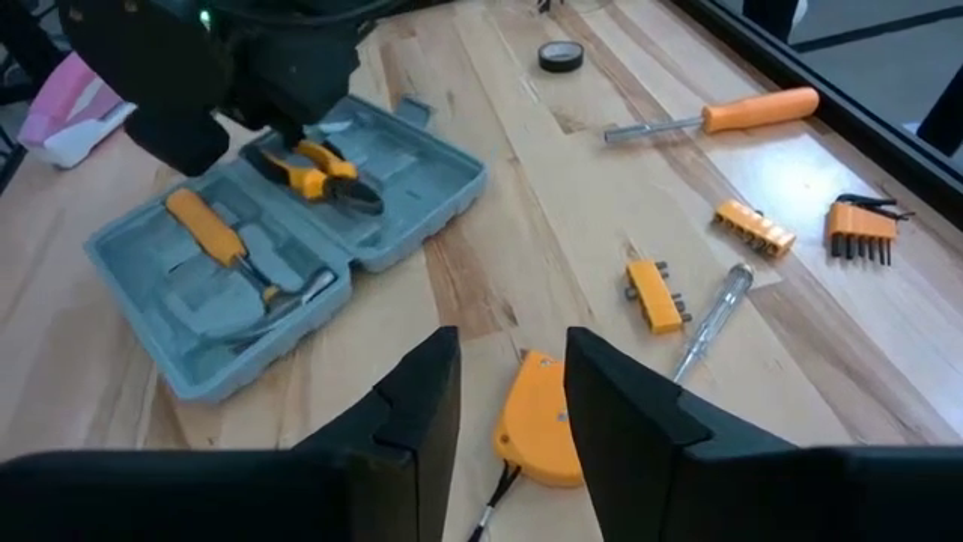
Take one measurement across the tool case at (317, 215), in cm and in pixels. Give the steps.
True span ≈ 25.3 cm
Opposite edges: (135, 330), (439, 140)
Span in the image = sqrt((439 - 135)^2 + (330 - 140)^2) = 358 px
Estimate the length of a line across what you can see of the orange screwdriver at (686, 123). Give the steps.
True span ≈ 16.7 cm
Opposite edges: (606, 138), (817, 100)
Span in the image = sqrt((817 - 606)^2 + (138 - 100)^2) = 214 px
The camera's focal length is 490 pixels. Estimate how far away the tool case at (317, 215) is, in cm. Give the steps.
Distance = focal length * true span / span in the image = 490 * 25.3 / 358 = 34.6 cm
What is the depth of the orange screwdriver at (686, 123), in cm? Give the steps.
Distance = focal length * true span / span in the image = 490 * 16.7 / 214 = 38.2 cm
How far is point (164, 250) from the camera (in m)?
0.358
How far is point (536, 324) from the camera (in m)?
0.304
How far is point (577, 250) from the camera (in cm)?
33.7
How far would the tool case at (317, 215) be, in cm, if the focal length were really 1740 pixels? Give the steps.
Distance = focal length * true span / span in the image = 1740 * 25.3 / 358 = 123.0 cm
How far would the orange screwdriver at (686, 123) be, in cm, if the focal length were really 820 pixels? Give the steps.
Distance = focal length * true span / span in the image = 820 * 16.7 / 214 = 64.0 cm
